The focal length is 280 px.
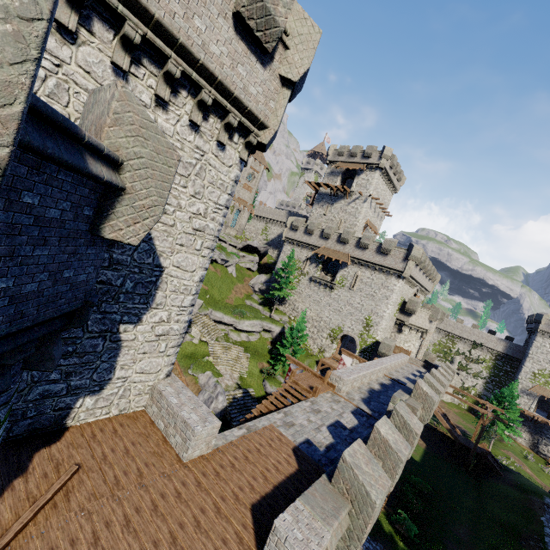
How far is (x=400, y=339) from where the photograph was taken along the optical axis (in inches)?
1495

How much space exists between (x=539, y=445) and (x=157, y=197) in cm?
7042

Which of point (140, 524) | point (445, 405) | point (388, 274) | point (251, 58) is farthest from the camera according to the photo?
point (445, 405)

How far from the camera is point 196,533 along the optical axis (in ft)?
20.2

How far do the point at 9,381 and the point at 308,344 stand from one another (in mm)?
37682

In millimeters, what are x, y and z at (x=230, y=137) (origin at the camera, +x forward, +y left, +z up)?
(8625, 1388, 4326)

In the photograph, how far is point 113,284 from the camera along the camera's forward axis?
737 cm

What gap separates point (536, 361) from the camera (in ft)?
162

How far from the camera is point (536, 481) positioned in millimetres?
36406

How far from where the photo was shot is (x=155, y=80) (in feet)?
21.7

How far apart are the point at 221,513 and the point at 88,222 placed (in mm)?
7347

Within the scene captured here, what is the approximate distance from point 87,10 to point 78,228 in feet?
15.8

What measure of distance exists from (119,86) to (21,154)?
206cm

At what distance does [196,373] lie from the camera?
1078 inches

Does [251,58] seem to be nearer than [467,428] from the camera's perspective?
Yes

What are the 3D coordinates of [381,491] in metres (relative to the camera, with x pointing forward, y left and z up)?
(7.34, -2.85, -5.77)

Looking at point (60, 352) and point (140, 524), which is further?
point (140, 524)

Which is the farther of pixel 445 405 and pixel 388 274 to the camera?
pixel 445 405

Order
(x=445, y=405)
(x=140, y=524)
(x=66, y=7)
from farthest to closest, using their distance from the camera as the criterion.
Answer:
(x=445, y=405)
(x=140, y=524)
(x=66, y=7)

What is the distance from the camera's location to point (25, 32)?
1.58 metres

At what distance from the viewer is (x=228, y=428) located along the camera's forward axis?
24000 millimetres

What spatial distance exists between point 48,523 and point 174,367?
18.4 ft

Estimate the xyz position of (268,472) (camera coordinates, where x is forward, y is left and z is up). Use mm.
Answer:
(8633, 202, -6191)
